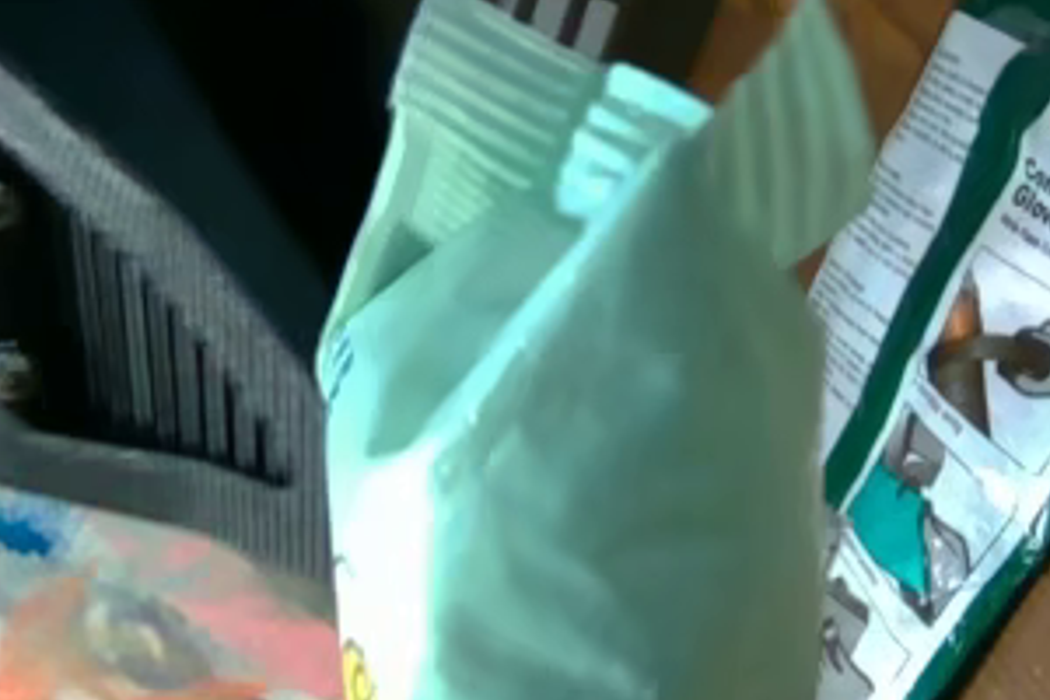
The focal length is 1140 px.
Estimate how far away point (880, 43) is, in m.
0.379
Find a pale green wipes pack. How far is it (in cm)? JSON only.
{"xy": [572, 355], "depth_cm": 6.2}
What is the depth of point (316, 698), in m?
1.193
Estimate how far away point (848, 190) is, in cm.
7.6
